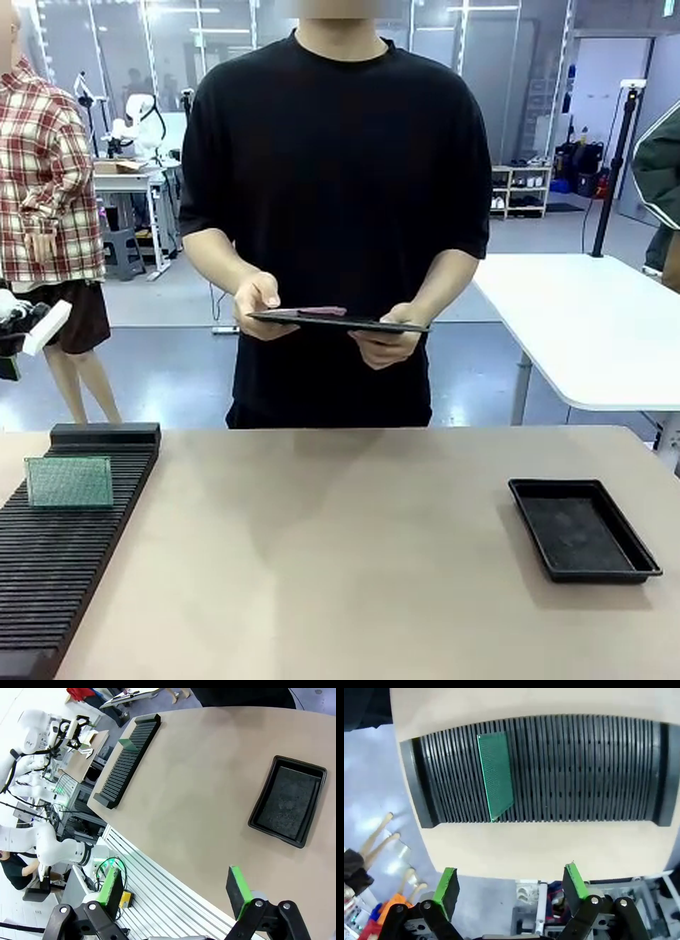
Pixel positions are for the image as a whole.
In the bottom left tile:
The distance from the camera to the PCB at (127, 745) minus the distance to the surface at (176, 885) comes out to 15 centimeters.
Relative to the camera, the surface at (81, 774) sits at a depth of 177 centimeters.
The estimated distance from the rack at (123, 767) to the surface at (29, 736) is 45 centimeters.
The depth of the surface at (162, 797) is 64 centimeters.
